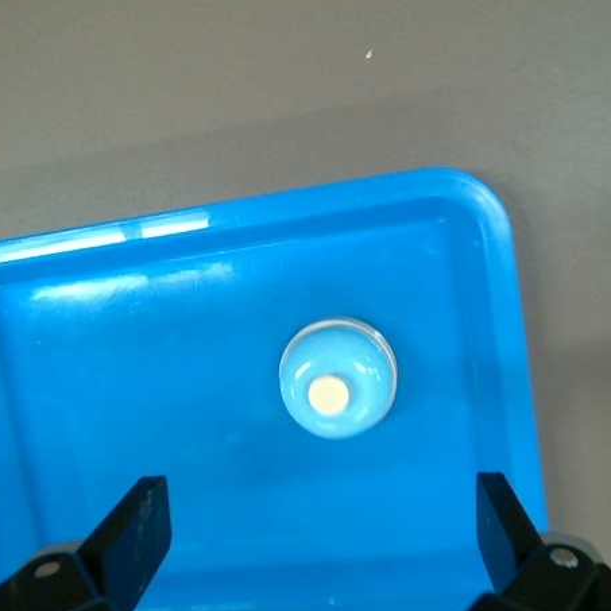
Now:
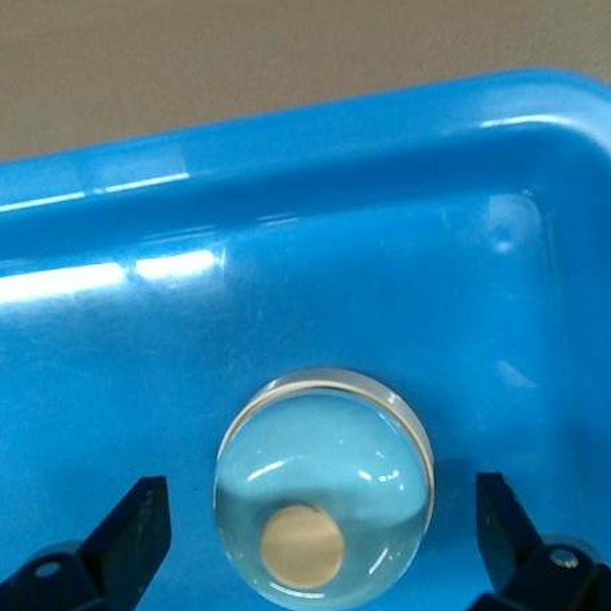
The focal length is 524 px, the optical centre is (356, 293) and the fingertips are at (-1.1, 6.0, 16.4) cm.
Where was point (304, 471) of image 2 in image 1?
[328, 364]
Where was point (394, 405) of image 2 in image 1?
[375, 336]
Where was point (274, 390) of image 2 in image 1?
[310, 327]
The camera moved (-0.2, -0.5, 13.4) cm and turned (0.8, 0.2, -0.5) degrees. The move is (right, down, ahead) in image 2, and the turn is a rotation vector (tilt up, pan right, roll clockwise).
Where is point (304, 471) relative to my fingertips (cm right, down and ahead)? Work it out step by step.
Same point in image 1: (328, 364)
Lens distortion: small
With the camera's turn undone = (328, 364) rotated by (-0.8, -0.2, 0.5) degrees = (325, 371)
Parallax in y = 371 - 471 = -100 px
Pixels from centre = 371 - 293 = 78 px
Depth = (focal length * move down - pixels from centre * move ahead) / parallax = (524 * (-0.5) - 78 * 13.4) / (-100) = (-262 - 1045.2) / (-100) = -1307.2 / (-100) = 13.1 cm
Right of the camera = (x - centre x) * depth / focal length = (304 - 356) * 13.1 / 524 = -1.3 cm
Down from the camera = (y - centre y) * depth / focal length = (471 - 293) * 13.1 / 524 = 4.4 cm
From the fingertips = (right, down, depth) - fingertips = (-1.3, 4.4, 13.1) - (-1.1, 6.0, 16.4) = (-0.2, -1.6, -3.3) cm
Between the fingers? no
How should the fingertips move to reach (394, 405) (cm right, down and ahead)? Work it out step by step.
Same point in image 1: (375, 336)
Lens distortion: small
With the camera's turn undone = (375, 336) rotated by (-0.8, -0.2, 0.5) degrees = (373, 344)
Parallax in y = 344 - 405 = -61 px
Pixels from centre = 344 - 293 = 51 px
Depth = (focal length * move down - pixels from centre * move ahead) / parallax = (524 * (-0.5) - 51 * 13.4) / (-61) = (-262 - 683.4) / (-61) = -945.4 / (-61) = 15.5 cm
Right of the camera = (x - centre x) * depth / focal length = (394 - 356) * 15.5 / 524 = 1.1 cm
Down from the camera = (y - centre y) * depth / focal length = (405 - 293) * 15.5 / 524 = 3.3 cm
From the fingertips = (right, down, depth) - fingertips = (1.1, 3.3, 15.5) - (-1.1, 6.0, 16.4) = (2.2, -2.7, -0.9) cm
Between the fingers? no
